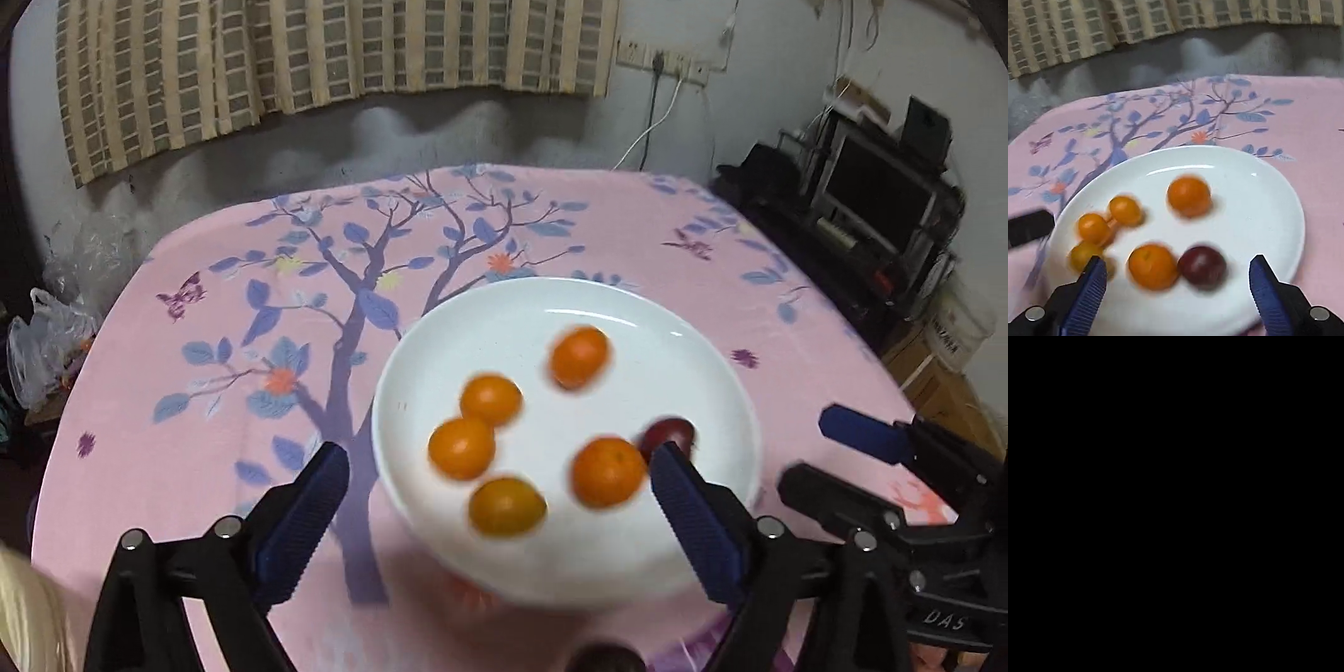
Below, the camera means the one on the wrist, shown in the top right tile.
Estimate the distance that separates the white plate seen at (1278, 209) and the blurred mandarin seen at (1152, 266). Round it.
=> approx. 13cm
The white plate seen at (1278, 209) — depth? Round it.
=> approx. 25cm
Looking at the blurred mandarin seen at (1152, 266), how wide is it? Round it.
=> approx. 4cm
